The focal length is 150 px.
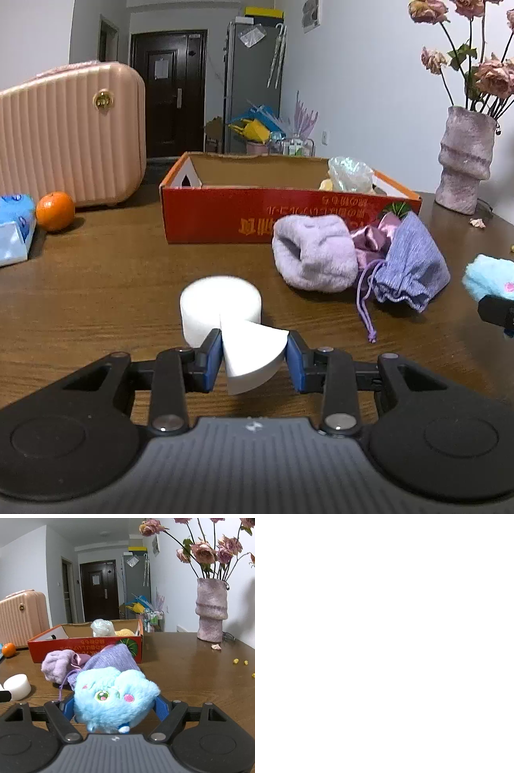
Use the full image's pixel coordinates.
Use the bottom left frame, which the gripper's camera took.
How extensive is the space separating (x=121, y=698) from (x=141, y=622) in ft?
1.266

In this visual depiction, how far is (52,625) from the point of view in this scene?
264.1cm

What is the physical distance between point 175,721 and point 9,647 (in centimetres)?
59.7

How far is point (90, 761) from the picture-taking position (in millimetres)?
37

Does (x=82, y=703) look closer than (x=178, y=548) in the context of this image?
Yes

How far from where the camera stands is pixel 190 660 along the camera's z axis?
35.9 cm

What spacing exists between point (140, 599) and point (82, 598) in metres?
2.698

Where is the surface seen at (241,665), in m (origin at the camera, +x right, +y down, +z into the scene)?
(0.320, 0.046, 0.314)

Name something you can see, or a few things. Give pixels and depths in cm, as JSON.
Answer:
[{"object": "blue plush toy", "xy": [114, 698], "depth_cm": 10.8}]

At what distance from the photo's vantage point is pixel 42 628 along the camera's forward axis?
20.99 inches

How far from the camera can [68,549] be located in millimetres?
3208

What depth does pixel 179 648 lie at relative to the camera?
44.3 cm

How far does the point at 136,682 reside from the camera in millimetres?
126

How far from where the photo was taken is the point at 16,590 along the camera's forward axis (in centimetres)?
224.0

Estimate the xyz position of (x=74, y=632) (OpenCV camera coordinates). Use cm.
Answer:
(-21.6, -5.7, 56.9)

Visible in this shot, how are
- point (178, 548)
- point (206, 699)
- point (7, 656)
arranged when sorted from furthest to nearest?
1. point (178, 548)
2. point (7, 656)
3. point (206, 699)

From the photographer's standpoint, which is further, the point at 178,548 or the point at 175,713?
the point at 178,548

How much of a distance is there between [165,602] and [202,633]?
1518 millimetres
